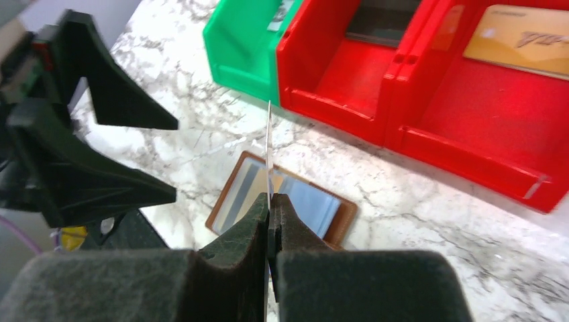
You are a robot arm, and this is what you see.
Q1. Please identify whether the green bin at (241,43) or the brown card holder at (344,216) is farther from the gripper's fingertips.
A1. the green bin

Q2. Relative to where the gold credit card at (520,37) is, is the green bin at (241,43) farther from the lens or closer to it?
A2. farther

Q3. The brown card holder at (344,216) is the destination. Which way should the gold credit card at (520,37) be pushed: left or right?
A3. left

Q4. Vertical direction only, in the image: which way is the brown card holder at (344,216) from the gold credit card at (520,37), up or down?
A4. down

